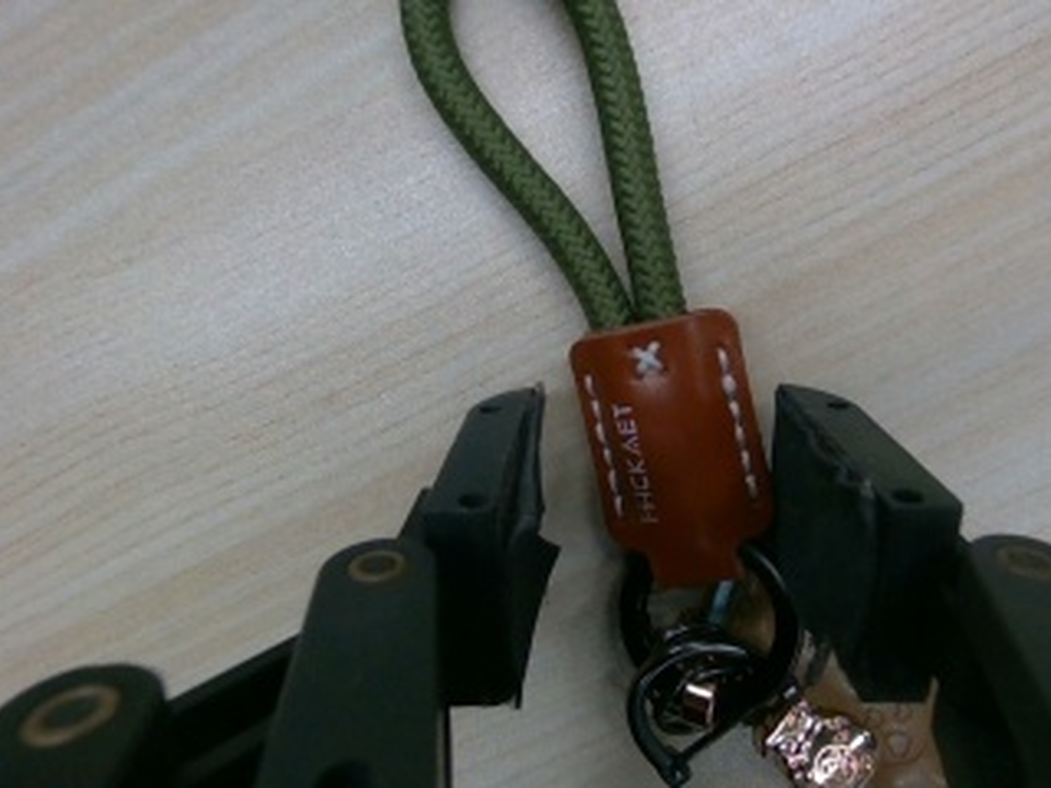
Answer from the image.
Operator: If the photo were a map with north at the top, would the brown leather tag located at (678, 444) be north of the clasp?
Robot: Yes.
Operator: Turn the image a quarter turn anticlockwise: which of the clasp or the brown leather tag located at (678, 444) is then nearer the left-hand edge?
Robot: The brown leather tag.
Operator: After a pan to centre the clasp that stops halfway, on which side of centre does the clasp remain, right or left?
Robot: Right.
